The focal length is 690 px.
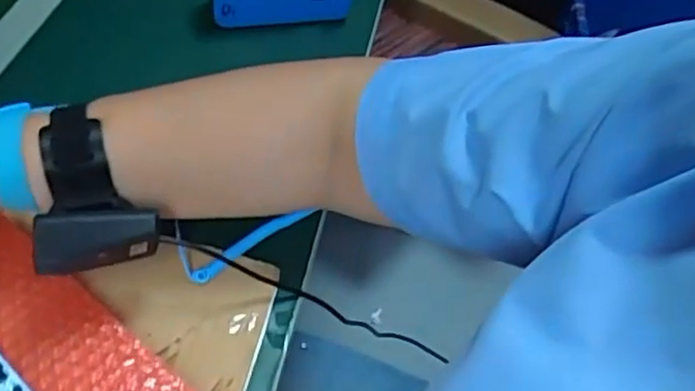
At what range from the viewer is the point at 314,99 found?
0.41m

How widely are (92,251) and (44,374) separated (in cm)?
7.5

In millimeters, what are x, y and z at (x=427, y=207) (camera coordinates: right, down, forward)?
(41, 6, 361)

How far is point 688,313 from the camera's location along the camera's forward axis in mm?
241

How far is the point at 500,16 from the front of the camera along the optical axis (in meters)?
1.66

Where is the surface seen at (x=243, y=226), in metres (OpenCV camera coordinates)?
(-0.069, 0.021, 0.450)

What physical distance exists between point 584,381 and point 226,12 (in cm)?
46.8

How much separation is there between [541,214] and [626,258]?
0.173 ft

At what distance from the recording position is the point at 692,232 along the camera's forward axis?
9.90 inches

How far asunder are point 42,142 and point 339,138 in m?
0.17

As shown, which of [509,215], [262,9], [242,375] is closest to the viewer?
[509,215]

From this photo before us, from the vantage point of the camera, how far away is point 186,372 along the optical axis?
0.41m

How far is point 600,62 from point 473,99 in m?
0.06

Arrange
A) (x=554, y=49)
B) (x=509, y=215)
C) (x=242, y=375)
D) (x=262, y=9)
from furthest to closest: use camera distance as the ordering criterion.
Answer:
(x=262, y=9) → (x=242, y=375) → (x=554, y=49) → (x=509, y=215)

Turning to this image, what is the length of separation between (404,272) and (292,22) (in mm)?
257

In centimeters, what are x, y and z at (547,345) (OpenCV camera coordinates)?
(7.5, 5.6, 27.1)

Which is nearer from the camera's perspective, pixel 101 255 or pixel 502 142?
pixel 502 142

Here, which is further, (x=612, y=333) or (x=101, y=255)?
(x=101, y=255)

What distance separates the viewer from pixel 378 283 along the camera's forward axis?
1.867ft

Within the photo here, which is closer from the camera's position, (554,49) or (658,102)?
(658,102)

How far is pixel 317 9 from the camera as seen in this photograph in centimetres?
63.2

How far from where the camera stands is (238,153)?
41.3 centimetres

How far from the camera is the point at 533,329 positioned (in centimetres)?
27.8
